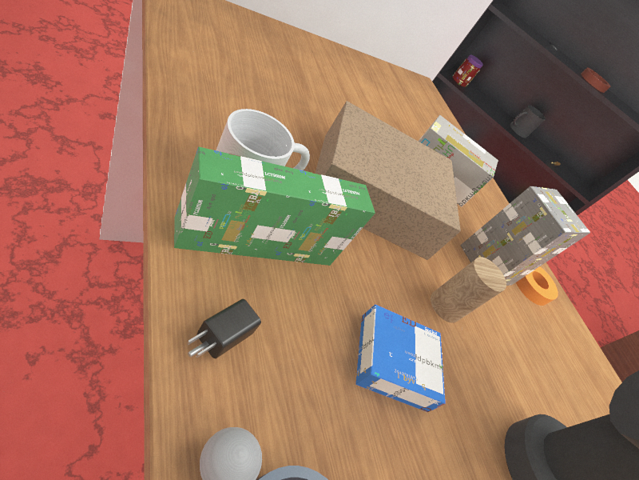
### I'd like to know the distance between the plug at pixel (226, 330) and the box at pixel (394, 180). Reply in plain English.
29.0 centimetres or so.

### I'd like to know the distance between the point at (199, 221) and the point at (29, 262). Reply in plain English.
96.8 centimetres or so.

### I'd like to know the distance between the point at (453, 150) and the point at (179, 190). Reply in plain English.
42.9 centimetres or so.

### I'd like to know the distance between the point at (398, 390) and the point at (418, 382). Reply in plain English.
2.3 centimetres or so.

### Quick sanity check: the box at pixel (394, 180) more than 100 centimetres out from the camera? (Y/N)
N.

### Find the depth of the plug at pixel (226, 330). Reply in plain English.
That's 33.7 centimetres.

